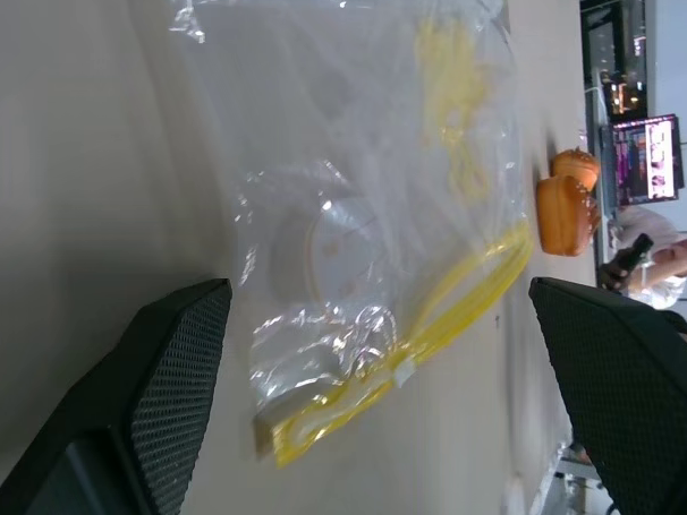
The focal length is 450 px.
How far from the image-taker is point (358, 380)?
0.13 metres

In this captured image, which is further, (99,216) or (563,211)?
(563,211)

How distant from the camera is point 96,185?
0.259 feet

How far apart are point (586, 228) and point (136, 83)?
399 mm

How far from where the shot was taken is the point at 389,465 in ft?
0.47

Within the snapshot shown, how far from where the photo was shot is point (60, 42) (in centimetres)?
7.4

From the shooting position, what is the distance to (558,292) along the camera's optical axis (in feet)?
0.30

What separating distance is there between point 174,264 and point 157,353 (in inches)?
1.14

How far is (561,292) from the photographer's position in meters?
0.09

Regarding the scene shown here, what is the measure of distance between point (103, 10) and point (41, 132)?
2.7 centimetres

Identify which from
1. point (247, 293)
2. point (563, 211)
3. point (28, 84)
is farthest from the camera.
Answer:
point (563, 211)

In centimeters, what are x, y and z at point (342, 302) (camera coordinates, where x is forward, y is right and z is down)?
(12.8, 0.0, 1.3)

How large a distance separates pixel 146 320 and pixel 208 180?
0.114ft

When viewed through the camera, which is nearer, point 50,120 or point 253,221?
point 50,120

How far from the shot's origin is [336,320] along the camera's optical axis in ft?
0.41

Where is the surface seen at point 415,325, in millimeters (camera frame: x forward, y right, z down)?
(163, 26, 25)

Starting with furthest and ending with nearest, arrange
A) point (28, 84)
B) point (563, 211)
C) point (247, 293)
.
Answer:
point (563, 211) → point (247, 293) → point (28, 84)

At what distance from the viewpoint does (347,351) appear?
129 mm

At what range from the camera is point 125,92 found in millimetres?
83

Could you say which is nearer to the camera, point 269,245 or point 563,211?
point 269,245

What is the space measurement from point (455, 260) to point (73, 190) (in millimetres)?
153

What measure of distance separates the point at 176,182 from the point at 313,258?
4.1 cm

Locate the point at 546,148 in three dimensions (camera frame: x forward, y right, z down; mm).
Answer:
(434, 196, -105)
